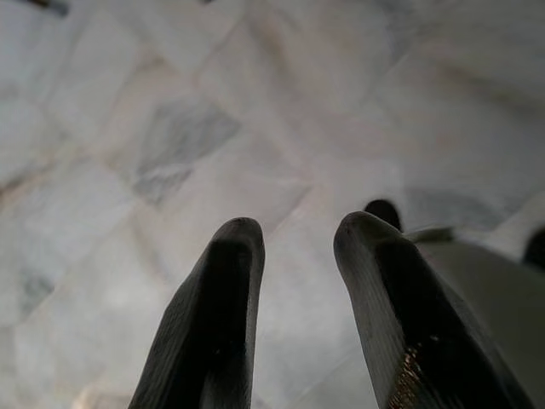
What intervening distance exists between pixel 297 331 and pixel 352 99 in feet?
1.541

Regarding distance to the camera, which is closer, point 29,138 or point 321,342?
point 321,342

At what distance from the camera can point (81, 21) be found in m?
0.818

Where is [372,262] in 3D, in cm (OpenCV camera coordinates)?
(2.0, 1.2, 7.0)

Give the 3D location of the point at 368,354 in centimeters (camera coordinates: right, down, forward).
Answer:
(2.2, 3.6, 8.0)

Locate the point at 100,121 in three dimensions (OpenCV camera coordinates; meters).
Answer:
(-0.414, -0.192, 0.798)

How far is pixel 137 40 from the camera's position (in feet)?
2.604

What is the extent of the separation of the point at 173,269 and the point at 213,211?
0.157 metres

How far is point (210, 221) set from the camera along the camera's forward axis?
0.708 m

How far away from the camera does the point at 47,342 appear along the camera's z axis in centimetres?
82.8

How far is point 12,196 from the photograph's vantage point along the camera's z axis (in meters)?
0.842

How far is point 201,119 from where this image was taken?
715mm

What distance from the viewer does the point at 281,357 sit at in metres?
0.697

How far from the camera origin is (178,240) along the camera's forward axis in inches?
28.59

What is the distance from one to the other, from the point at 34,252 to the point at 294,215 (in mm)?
654

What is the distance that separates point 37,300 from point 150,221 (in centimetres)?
37.9

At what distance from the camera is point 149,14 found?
0.791m

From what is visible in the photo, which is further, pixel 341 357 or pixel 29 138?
pixel 29 138

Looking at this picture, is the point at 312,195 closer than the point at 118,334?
Yes

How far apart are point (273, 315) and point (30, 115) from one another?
29.96 inches

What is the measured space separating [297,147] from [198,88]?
0.254 meters
